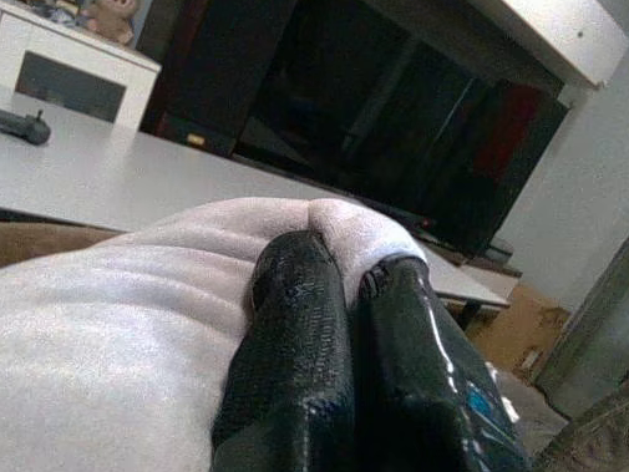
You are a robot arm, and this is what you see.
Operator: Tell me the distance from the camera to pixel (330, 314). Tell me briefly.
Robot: 7.1 cm.
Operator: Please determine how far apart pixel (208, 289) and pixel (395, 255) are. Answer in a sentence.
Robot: It's about 3.5 cm.
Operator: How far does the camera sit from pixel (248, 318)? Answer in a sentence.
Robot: It's roughly 8.8 cm from the lens.
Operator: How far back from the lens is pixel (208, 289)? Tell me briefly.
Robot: Close to 9.4 cm.
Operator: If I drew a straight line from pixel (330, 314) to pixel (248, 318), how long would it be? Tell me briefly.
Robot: approx 2.2 cm
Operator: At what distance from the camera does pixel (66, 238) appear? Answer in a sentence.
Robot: It's about 60.0 cm away.
